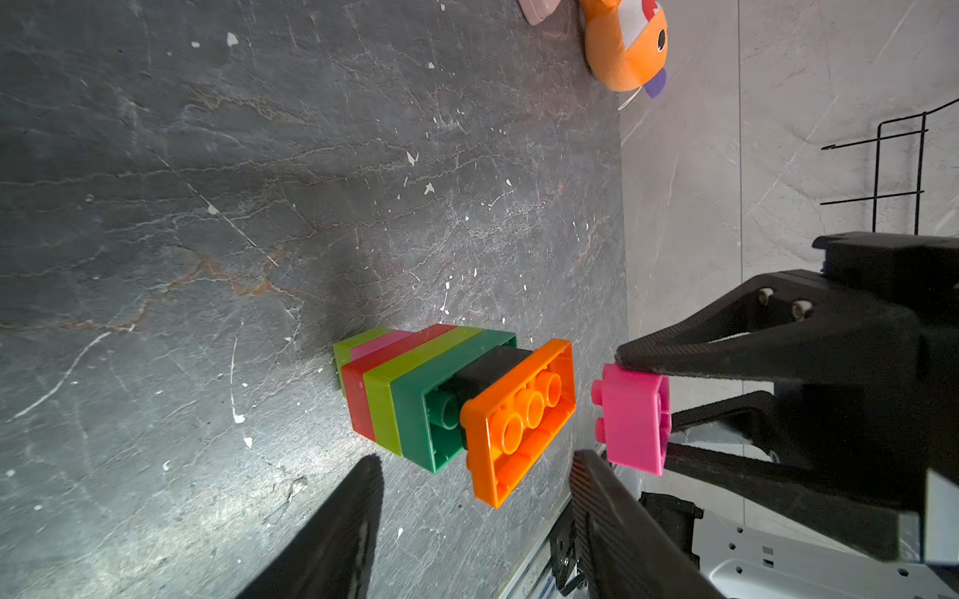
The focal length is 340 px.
Q1. Turning the photo upside down by spinning it 180 degrees, on which side would the pink brick seen at (634, 419) appear, left or right?
(A) left
(B) right
A1. (A) left

Q2. If this photo were mirrored left to right, would the pink brick seen at (634, 419) end up on the left half?
(A) yes
(B) no
A2. (A) yes

